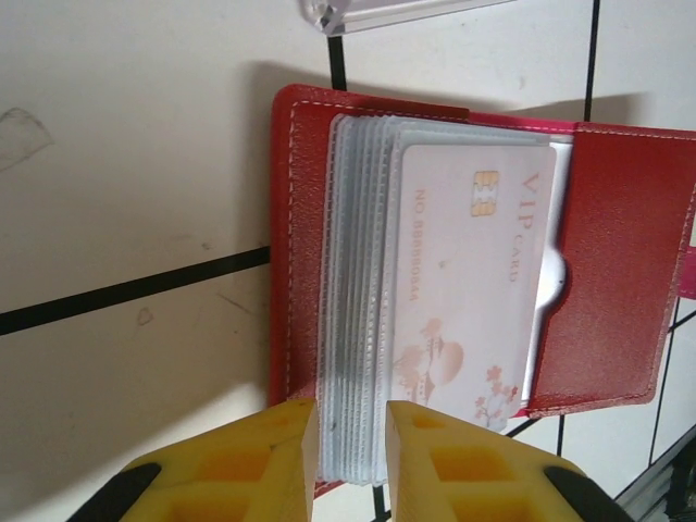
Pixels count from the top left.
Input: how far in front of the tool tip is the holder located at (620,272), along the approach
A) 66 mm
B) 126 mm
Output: A) 66 mm
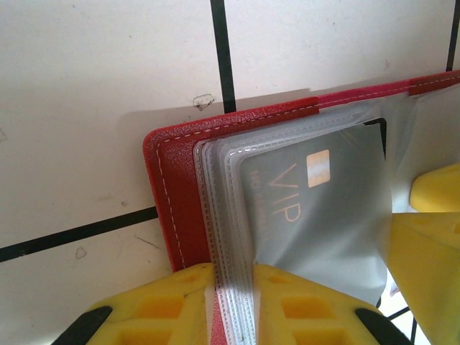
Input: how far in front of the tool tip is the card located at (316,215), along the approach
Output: 14 mm.
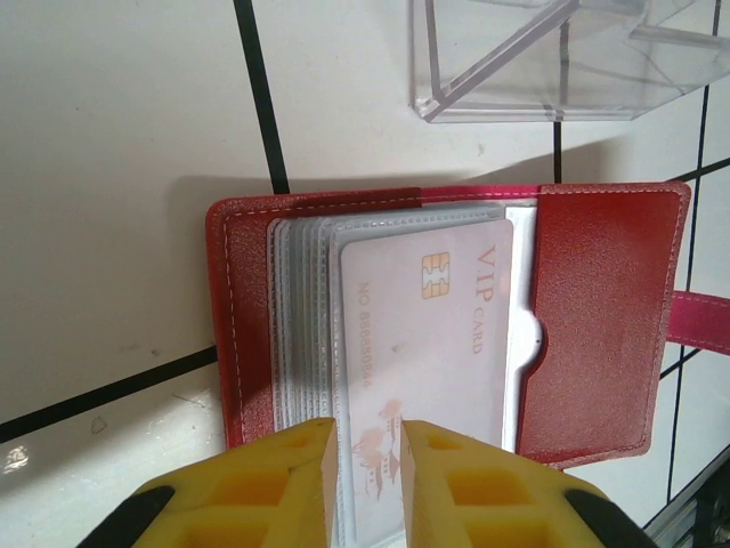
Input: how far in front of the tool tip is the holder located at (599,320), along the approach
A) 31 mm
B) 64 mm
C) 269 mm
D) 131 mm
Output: B) 64 mm
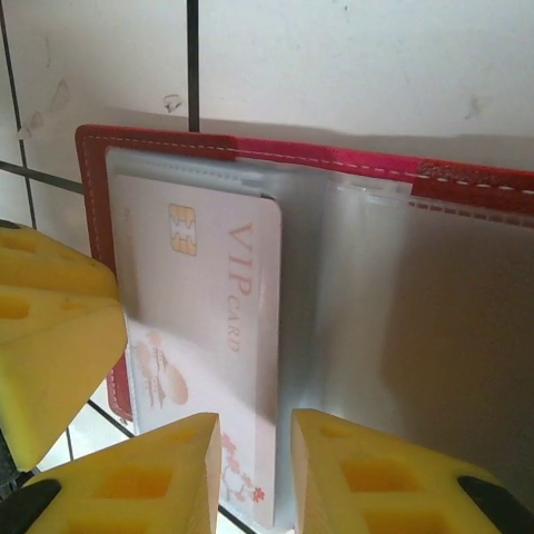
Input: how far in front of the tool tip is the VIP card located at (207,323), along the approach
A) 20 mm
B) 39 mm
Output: A) 20 mm
